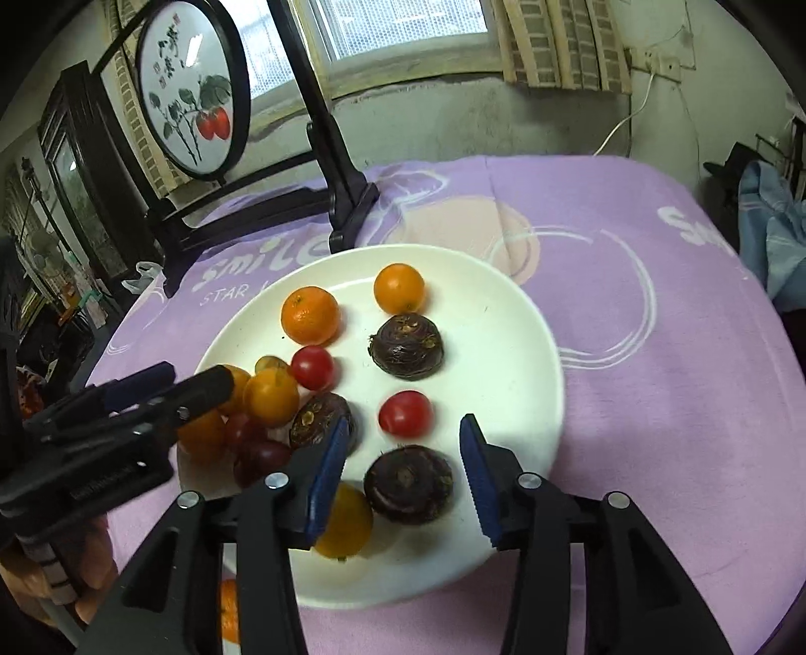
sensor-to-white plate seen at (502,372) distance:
18 cm
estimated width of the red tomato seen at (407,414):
3 cm
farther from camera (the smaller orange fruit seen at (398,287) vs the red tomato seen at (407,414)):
the smaller orange fruit
